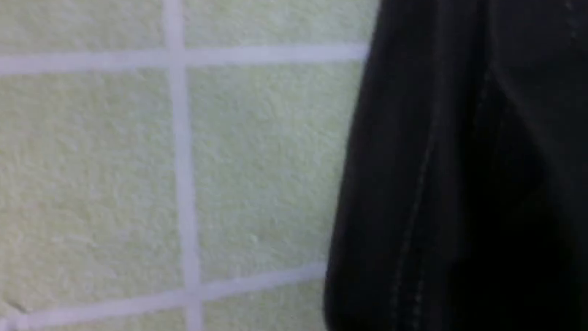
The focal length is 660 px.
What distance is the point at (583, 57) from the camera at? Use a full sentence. Seen from the camera, the point at (583, 57) lies at a depth of 10.4 cm.
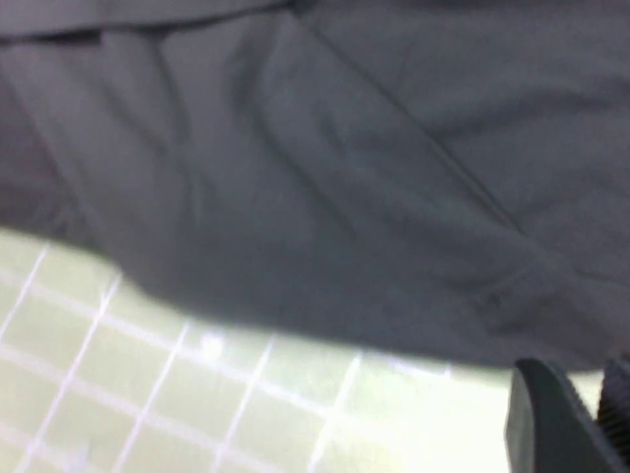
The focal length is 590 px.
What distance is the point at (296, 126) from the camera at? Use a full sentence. Seen from the camera, the point at (296, 126) lies at a depth of 35.3 cm.
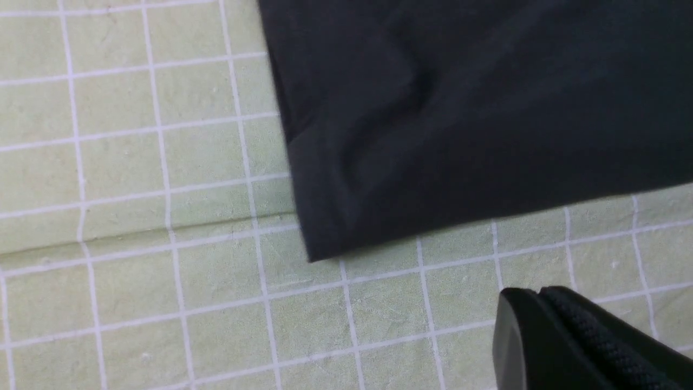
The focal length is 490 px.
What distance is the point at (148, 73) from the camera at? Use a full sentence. Seen from the camera, the point at (148, 73) lies at a depth of 30.0 cm.
